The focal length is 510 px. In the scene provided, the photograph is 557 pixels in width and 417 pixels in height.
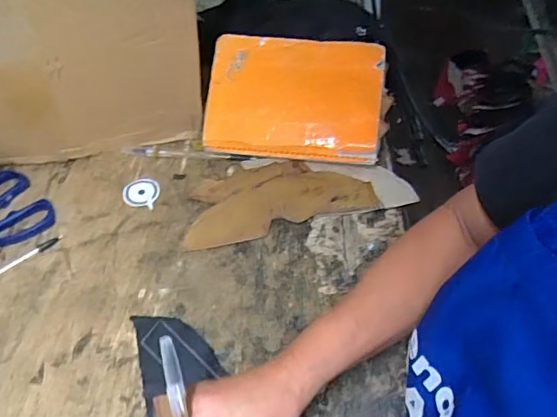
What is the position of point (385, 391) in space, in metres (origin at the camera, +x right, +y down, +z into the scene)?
(0.089, 0.153, 0.421)

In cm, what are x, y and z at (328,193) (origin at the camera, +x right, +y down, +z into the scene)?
(5.5, -1.6, 54.8)

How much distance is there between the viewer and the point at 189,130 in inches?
23.96

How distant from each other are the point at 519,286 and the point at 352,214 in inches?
11.14

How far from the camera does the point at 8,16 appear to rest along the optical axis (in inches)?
16.78

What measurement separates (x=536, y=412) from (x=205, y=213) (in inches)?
14.54

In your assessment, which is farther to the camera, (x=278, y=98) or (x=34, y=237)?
(x=278, y=98)

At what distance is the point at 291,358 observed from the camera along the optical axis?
1.201 ft

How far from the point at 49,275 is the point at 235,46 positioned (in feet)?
1.07

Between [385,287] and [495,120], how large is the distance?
1274mm

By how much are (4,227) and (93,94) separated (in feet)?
0.55

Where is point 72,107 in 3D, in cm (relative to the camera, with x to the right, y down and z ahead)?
(-21.4, -10.5, 52.5)

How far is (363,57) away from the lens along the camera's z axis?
1.893 feet

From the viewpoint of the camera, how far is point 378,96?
56.1cm

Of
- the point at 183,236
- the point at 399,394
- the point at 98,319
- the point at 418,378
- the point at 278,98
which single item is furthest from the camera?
the point at 278,98

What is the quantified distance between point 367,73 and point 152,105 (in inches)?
9.57

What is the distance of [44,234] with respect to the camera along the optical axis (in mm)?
529

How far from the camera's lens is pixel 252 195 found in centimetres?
54.8

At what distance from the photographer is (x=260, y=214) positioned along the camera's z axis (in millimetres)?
533

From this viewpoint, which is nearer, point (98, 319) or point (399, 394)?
point (399, 394)

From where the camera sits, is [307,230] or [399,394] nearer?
[399,394]

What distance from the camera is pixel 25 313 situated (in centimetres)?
47.6

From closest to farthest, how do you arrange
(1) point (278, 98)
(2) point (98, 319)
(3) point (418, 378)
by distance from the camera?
(3) point (418, 378) < (2) point (98, 319) < (1) point (278, 98)
